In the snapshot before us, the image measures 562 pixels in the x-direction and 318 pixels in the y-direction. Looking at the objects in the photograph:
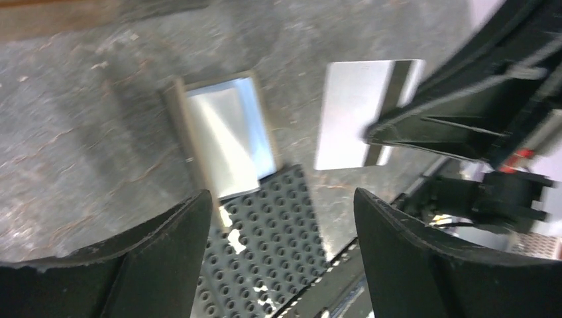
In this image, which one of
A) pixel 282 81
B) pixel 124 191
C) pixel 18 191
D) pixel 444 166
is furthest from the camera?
pixel 444 166

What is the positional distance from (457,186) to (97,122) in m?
0.484

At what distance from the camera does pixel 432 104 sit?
6.58 inches

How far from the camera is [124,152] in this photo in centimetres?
21.9

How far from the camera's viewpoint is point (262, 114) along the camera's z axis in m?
0.284

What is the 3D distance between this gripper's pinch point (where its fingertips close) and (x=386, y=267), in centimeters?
6.4

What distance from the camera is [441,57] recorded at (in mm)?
497

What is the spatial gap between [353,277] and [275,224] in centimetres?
17.7

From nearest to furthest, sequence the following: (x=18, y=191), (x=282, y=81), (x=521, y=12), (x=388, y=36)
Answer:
(x=521, y=12) → (x=18, y=191) → (x=282, y=81) → (x=388, y=36)

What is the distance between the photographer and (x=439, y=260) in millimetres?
67

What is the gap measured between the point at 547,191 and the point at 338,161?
34.1 centimetres

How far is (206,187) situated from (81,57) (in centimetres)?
12.9

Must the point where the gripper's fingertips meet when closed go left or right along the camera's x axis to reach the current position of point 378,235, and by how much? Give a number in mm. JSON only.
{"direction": "right", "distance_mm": 37}

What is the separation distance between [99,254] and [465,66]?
0.192m

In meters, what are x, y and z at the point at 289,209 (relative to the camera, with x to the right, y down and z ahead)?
(0.004, 0.050, 0.291)

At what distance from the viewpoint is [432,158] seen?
19.63 inches

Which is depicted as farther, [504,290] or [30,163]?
[30,163]

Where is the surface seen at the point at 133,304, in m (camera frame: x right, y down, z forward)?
(-0.039, 0.037, 0.072)

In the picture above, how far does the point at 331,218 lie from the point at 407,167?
0.177m

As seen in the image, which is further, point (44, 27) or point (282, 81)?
point (282, 81)

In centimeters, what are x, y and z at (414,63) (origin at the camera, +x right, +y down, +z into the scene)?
(7.1, -5.3, 15.6)

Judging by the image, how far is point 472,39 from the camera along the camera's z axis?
0.549ft

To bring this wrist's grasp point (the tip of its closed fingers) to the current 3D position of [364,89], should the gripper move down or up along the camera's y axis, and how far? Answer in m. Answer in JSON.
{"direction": "up", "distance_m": 0.059}

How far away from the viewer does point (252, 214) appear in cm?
26.5

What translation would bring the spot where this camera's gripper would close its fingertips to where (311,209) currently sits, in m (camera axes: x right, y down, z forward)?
(0.029, 0.035, 0.159)

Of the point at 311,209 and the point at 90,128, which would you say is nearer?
the point at 90,128

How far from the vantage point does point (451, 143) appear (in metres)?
0.192
